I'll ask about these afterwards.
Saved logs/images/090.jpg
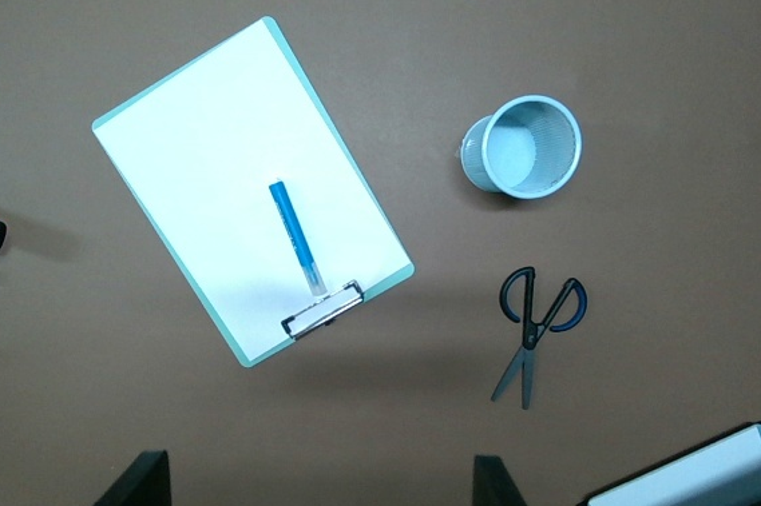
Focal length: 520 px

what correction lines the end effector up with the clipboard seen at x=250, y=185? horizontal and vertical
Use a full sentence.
Getting the TCP in line with the clipboard seen at x=250, y=185 takes 10.3 cm to the left and 11.6 cm up.

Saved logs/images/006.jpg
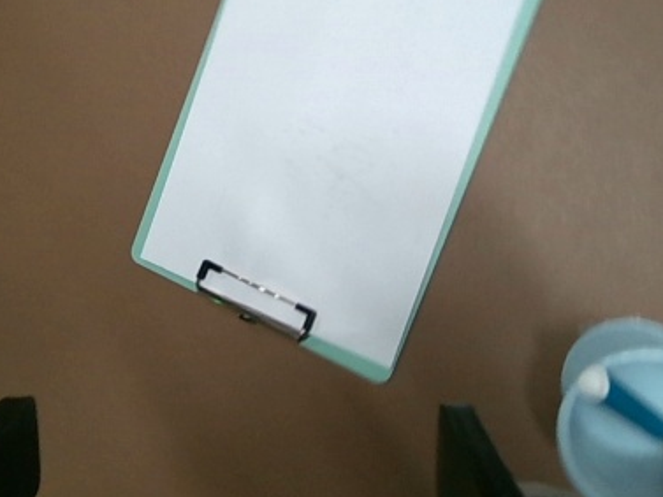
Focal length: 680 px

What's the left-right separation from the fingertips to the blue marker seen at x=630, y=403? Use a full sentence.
With respect to the gripper tips, the lateral displacement of the blue marker seen at x=630, y=403 is 20.7 cm to the right.

